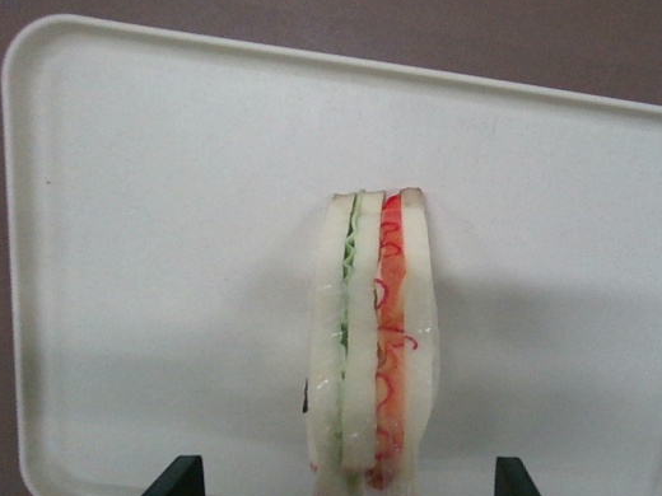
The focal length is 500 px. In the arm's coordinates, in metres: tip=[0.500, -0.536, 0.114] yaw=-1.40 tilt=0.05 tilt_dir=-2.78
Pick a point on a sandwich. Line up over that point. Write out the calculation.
Sandwich: at (371, 389)
Spot straight below the gripper: (356, 439)
Gap right in the image ≈ 0.006 m
Gap up in the image ≈ 0.015 m
Image right, in the arm's axes = (cos(yaw), sin(yaw)) = (cos(-1.40), sin(-1.40)) = (0.170, -0.985)
Image up, in the arm's axes = (-sin(yaw), cos(yaw)) = (0.985, 0.170)
Move = gap right × image right + gap up × image up = 0.006 × (0.170, -0.985) + 0.015 × (0.985, 0.170) = (0.016, -0.003) m
Goal = tip + move = (0.500, -0.536) + (0.016, -0.003) = (0.516, -0.539) m
Distance to move = √(0.016² + (-0.003)²) = 0.016 m
Lined up before the move (within 0.02 m)? 0.016 < 0.02, so yes
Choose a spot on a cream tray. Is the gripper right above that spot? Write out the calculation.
Cream tray: at (172, 248)
Spot straight below the gripper: (356, 439)
Gap right in the image ≈ -0.100 m
Gap up in the image ≈ 0.061 m
Image right, in the arm's axes = (cos(yaw), sin(yaw)) = (cos(-1.40), sin(-1.40)) = (0.170, -0.985)
Image up, in the arm's axes = (-sin(yaw), cos(yaw)) = (0.985, 0.170)
Move = gap right × image right + gap up × image up = -0.100 × (0.170, -0.985) + 0.061 × (0.985, 0.170) = (0.043, 0.109) m
Goal = tip + move = (0.500, -0.536) + (0.043, 0.109) = (0.543, -0.427) m
Distance to move = √(0.043² + 0.109²) = 0.117 m
Lined up (within 0.02 m)? 0.117 ≥ 0.02, so no
